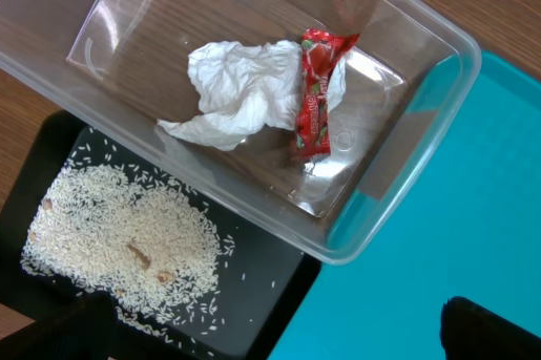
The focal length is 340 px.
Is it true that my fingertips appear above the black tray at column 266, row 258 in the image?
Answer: No.
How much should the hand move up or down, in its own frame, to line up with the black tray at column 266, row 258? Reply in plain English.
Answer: The up/down offset of the black tray at column 266, row 258 from the tool axis, in the gripper's frame, is 14.0 cm down.
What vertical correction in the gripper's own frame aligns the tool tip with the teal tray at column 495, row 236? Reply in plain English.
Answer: In the tool frame, the vertical correction needed to align with the teal tray at column 495, row 236 is 12.2 cm down.
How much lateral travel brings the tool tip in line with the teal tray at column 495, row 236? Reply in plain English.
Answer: The lateral shift required before the jaws line up with the teal tray at column 495, row 236 is 21.8 cm to the right.
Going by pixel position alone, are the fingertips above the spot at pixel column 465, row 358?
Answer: Yes.
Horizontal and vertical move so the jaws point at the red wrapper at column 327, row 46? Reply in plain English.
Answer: Lining up the fingers on the red wrapper means moving them 4.1 cm to the right and 5.4 cm up.
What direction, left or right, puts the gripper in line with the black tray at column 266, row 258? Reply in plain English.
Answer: To line up with the black tray at column 266, row 258, the gripper must shift left.
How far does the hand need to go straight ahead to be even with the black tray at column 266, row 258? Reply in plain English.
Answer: Along the tool axis, the black tray at column 266, row 258 sits beyond the tool tip by 20.6 cm.
